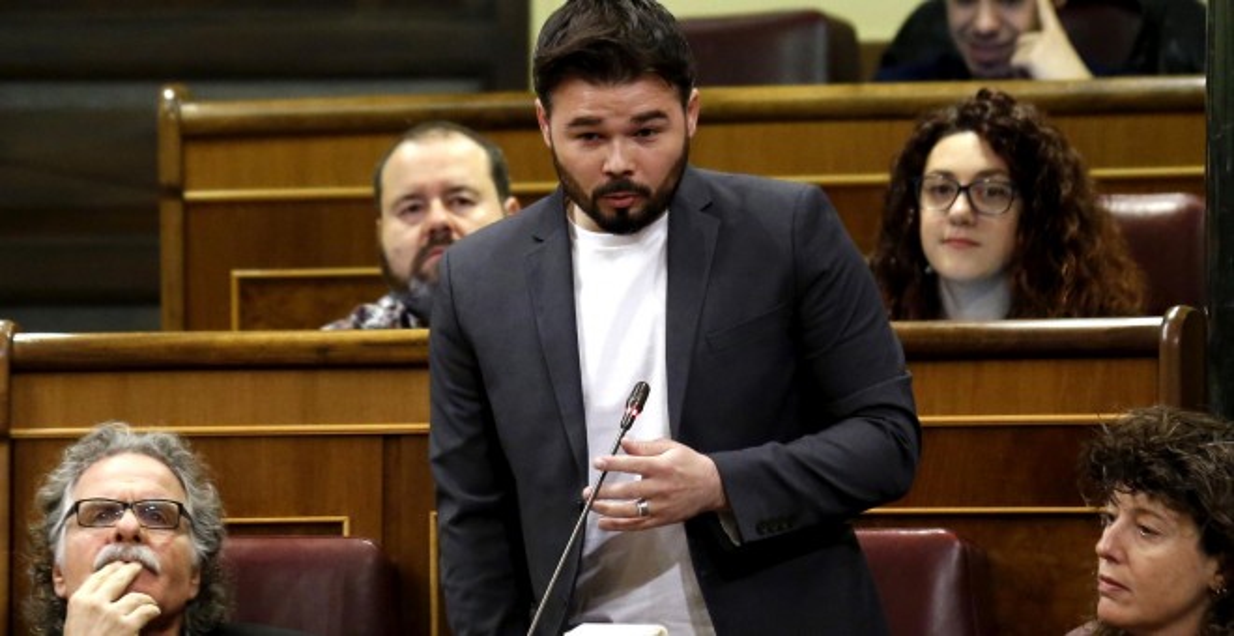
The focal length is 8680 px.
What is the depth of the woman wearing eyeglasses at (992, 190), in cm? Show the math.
Opposite edges: (872, 271), (1140, 271)
Real span ≈ 33.0 cm
Apparent span = 1140 - 872 = 268 px
Depth = focal length × real span / apparent span = 8680 × 33.0 / 268 = 1068.8 cm
